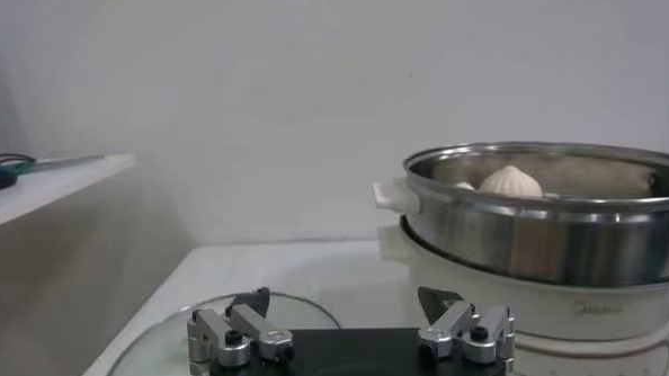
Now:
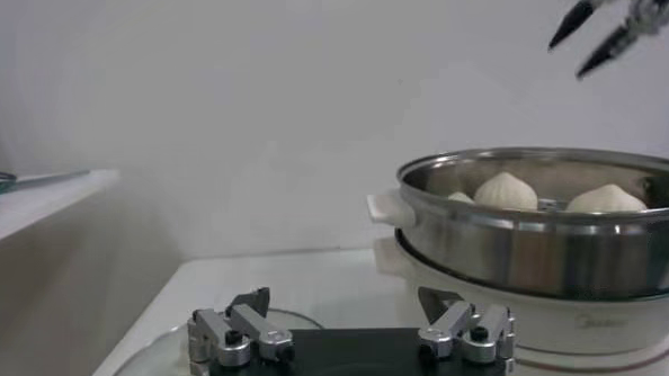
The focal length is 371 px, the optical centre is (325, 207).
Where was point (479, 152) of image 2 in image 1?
[485, 146]
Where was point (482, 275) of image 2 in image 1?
[484, 261]
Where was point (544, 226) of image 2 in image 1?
[546, 214]
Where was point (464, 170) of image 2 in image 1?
[471, 163]
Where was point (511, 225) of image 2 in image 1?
[513, 212]
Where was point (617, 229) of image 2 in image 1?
[618, 217]
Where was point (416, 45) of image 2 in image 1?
[427, 38]
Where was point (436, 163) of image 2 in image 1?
[442, 155]
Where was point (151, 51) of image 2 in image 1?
[166, 39]
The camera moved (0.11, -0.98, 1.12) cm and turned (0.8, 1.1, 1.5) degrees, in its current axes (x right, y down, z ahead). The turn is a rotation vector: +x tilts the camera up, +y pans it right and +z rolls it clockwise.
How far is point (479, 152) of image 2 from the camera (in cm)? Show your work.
Same point in image 1: (485, 146)
Lens distortion: small
With the camera's turn undone = (485, 146) rotated by (-0.8, -1.1, -1.5) degrees = (475, 148)
Shift in x = 475 − 479 = -4 px, too small to triangulate
Depth by eye ≈ 51.6 cm
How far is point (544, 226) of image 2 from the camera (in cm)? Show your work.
Same point in image 1: (546, 214)
Lens distortion: small
With the camera's turn undone = (546, 214) rotated by (-0.8, -1.1, -1.5) degrees = (537, 213)
Shift in y = 213 − 226 = -13 px
Pixels from centre = 213 − 207 = 6 px
Depth = (focal length × move down − pixels from centre × move ahead) ÷ shift = (371 × (-0.98) − 6 × 1.12) ÷ (-13) = (-363.58 − 6.72) ÷ (-13) = -370.3 ÷ (-13) = 28.5 cm
